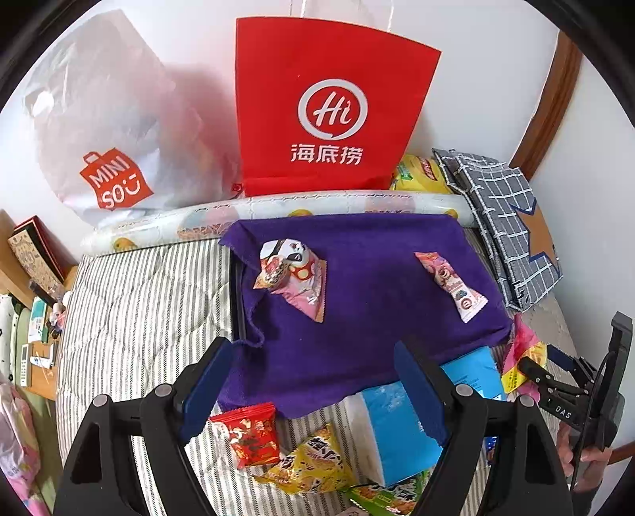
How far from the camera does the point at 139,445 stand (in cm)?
15.4

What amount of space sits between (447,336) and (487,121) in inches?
19.38

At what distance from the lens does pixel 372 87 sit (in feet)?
0.70

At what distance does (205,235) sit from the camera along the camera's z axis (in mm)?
289

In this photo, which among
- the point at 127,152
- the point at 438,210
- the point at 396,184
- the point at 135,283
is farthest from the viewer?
the point at 396,184

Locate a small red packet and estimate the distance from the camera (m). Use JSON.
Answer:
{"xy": [249, 436], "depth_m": 0.159}

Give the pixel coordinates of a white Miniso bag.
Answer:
(106, 131)

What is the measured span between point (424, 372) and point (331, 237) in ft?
0.83

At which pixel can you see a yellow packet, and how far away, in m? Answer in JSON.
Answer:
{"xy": [310, 464], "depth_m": 0.146}

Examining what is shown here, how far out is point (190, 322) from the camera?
0.794 ft

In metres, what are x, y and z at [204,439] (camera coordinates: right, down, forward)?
(-0.105, 0.157, 0.177)

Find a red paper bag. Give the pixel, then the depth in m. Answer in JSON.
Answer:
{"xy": [329, 106], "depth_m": 0.236}

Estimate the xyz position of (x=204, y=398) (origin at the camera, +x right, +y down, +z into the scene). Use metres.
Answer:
(-0.040, 0.045, 0.075)

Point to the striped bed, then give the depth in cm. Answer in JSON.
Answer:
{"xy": [131, 301], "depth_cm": 24.2}

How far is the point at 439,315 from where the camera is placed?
27.4 centimetres

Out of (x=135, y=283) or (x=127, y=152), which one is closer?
(x=127, y=152)

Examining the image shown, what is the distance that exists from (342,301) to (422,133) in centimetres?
38.2

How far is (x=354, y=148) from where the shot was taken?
289 millimetres

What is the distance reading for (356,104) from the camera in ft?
0.77

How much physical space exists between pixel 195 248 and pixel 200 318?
10.3cm

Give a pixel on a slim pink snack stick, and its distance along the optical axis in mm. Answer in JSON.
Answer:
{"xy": [450, 286], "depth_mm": 274}

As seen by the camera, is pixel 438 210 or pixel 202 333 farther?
pixel 438 210

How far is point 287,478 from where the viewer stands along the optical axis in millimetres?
136
